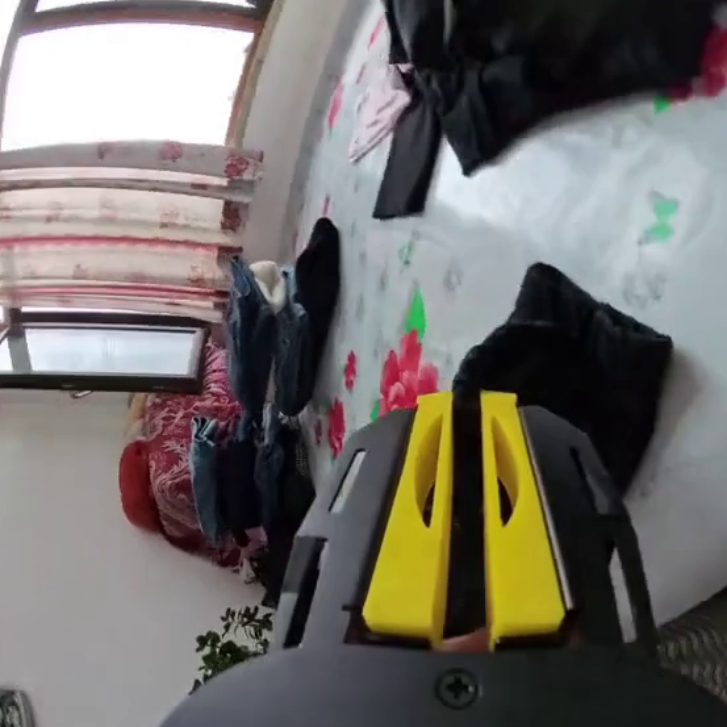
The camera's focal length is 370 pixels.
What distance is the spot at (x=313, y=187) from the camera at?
140.7 cm.
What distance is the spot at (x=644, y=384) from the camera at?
16.5 cm.
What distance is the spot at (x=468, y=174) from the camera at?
37.9 cm.
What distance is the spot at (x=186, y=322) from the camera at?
212.9 cm.
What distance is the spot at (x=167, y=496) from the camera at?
142.8 cm.
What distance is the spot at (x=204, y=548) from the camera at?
162.6 cm.
